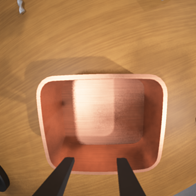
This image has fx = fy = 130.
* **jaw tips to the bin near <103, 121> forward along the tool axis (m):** 0.083
